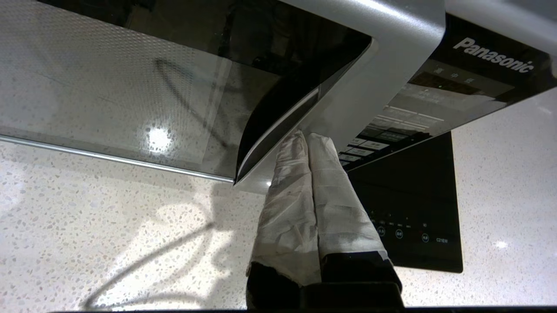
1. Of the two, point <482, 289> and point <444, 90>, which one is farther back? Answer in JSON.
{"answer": "point <482, 289>"}
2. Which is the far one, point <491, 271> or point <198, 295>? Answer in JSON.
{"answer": "point <491, 271>"}
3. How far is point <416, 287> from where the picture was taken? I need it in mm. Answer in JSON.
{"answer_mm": 385}
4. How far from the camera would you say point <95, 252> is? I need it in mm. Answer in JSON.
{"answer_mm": 278}
